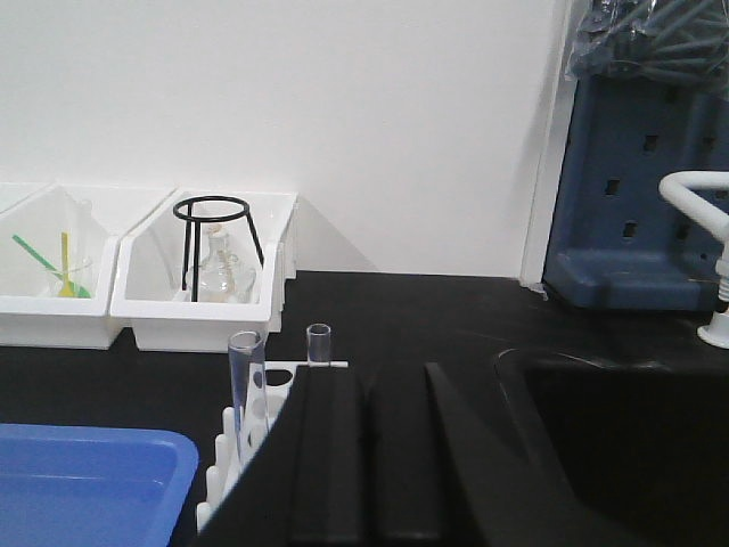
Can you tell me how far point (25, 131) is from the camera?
71.5 cm

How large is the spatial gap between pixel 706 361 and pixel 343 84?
517 millimetres

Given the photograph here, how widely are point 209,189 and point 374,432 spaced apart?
2.282 ft

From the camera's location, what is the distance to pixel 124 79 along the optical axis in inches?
27.12

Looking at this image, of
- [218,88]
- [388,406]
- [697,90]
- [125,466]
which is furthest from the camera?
[218,88]

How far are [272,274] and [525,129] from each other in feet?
1.24

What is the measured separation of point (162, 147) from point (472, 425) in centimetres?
70.9

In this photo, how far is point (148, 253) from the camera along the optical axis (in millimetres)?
614

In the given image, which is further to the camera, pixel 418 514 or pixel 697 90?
pixel 697 90

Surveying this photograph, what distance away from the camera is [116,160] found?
730 millimetres

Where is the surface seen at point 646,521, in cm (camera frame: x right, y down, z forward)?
(32.5, 30.4, 65.3)

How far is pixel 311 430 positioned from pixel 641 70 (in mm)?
632

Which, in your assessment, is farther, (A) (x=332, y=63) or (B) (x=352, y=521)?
(A) (x=332, y=63)

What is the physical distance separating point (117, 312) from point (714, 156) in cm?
70.6

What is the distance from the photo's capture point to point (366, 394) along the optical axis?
102 mm

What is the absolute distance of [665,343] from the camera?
2.109ft

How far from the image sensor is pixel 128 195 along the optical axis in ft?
2.42

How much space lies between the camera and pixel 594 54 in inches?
23.13

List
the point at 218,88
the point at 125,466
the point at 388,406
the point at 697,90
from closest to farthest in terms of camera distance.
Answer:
the point at 388,406 < the point at 125,466 < the point at 697,90 < the point at 218,88

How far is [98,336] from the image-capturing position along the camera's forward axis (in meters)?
0.58

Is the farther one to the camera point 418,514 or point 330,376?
point 330,376

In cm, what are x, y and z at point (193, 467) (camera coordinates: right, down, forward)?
(-12.1, 15.1, 40.6)

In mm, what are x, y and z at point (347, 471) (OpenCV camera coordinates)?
(-2, 30, 79)
